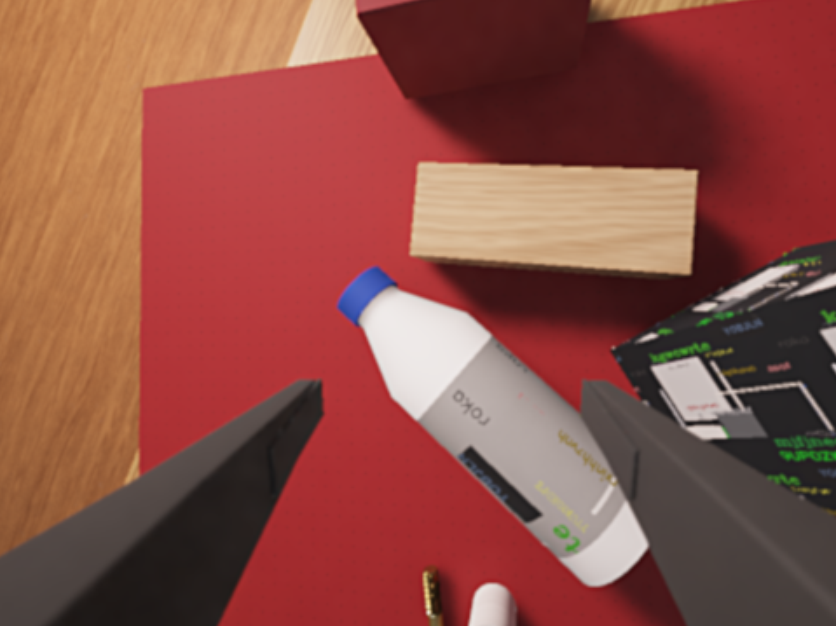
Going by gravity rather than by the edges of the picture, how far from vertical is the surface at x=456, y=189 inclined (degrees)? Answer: 90°
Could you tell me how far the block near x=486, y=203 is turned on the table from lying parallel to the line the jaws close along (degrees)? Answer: 5°
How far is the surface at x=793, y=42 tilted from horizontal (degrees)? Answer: 0°
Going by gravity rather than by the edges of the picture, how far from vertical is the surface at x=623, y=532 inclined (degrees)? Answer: 76°
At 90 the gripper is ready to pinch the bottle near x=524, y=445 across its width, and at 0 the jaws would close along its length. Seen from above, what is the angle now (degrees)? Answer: 41°
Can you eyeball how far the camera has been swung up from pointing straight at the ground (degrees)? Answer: 14°
